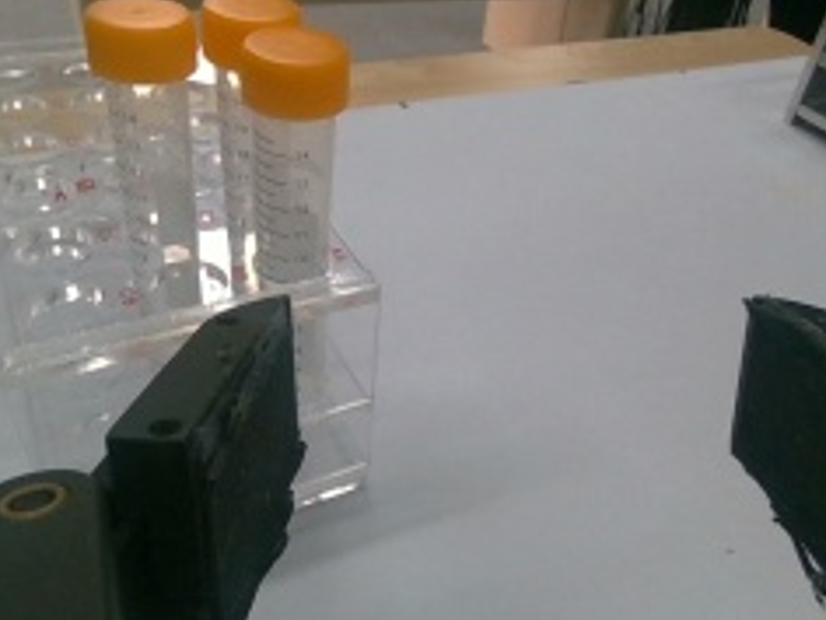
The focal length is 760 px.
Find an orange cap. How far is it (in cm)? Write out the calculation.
Position in the image: (138, 26)
Endpoints: (85, 40), (194, 40)
Apparent size = 194 - 85 = 109 px
Physical size: about 2.0 cm
Depth = focal length * physical size / apparent size = 760 * 2.0 / 109 = 13.9 cm
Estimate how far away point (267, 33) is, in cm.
14.8
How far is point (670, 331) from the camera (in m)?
0.288
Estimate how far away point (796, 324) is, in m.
0.091
